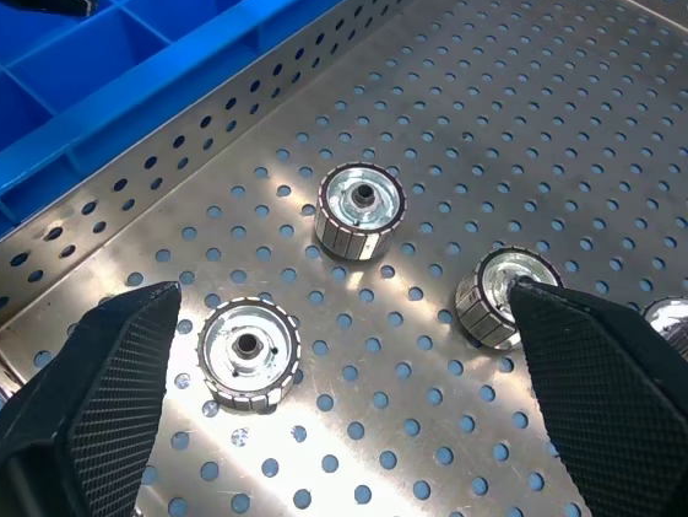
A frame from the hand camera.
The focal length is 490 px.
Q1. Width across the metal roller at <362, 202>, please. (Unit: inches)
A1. I'd put it at 1.5 in.

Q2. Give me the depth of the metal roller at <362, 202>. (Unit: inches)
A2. I'd estimate 8.4 in.

